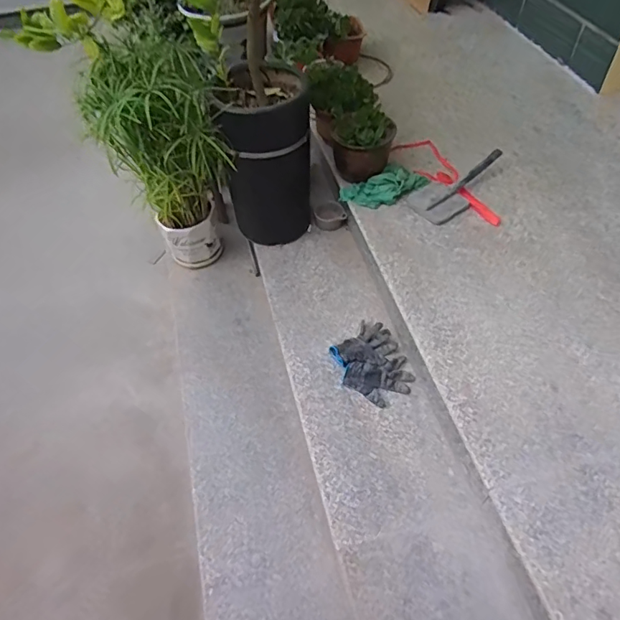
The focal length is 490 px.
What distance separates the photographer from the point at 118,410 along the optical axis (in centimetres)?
158.3

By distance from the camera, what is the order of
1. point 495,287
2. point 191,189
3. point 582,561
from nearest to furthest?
1. point 582,561
2. point 495,287
3. point 191,189

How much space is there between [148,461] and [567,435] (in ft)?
3.715

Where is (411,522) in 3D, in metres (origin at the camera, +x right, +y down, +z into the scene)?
(0.223, 0.466, 1.071)

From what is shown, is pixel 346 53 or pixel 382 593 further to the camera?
pixel 346 53

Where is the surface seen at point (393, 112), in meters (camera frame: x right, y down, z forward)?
(0.327, -0.772, 1.905)

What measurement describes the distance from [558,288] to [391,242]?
0.464 meters

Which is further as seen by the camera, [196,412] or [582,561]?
[196,412]

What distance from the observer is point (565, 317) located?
1.230 metres

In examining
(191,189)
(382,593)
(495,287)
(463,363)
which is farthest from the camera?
(191,189)

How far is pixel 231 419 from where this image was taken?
1.413m

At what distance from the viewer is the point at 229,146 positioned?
1363 millimetres

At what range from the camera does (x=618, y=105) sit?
5.807 ft

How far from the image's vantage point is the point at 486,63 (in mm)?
2033

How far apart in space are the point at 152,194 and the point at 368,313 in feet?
2.384

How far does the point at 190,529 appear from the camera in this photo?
1.334 m

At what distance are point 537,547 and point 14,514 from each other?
138.2 cm

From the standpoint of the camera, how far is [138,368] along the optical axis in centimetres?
166.5

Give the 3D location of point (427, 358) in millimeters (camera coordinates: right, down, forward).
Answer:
(282, 116, 1172)

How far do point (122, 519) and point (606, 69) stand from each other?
2.249 m

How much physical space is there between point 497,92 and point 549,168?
464 mm

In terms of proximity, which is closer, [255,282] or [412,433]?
[412,433]

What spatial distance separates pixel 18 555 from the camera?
4.412 feet
